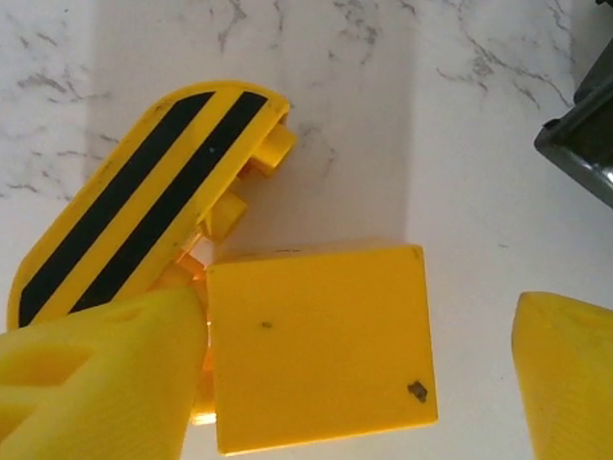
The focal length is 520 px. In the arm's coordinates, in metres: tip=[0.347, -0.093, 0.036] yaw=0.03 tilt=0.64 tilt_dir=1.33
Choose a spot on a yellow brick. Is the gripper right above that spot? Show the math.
Yellow brick: at (315, 344)
Going straight down, the gripper lands at: (357, 317)
Error right in the image ≈ -0.008 m
Error up in the image ≈ -0.004 m
Image right, in the arm's axes = (cos(yaw), sin(yaw)) = (cos(0.03), sin(0.03)) = (1.000, 0.030)
Image up, in the arm's axes = (-sin(yaw), cos(yaw)) = (-0.030, 1.000)
Move = error right · image right + error up · image up = -0.008 · (1.000, 0.030) + (-0.004) · (-0.030, 1.000) = (-0.008, -0.004) m
New position = tip + move = (0.347, -0.093) + (-0.008, -0.004) = (0.339, -0.097) m
Length of the move = √((-0.008)² + (-0.004)²) = 0.009 m
Lined up (within 0.02 m)? 0.009 < 0.02, so yes
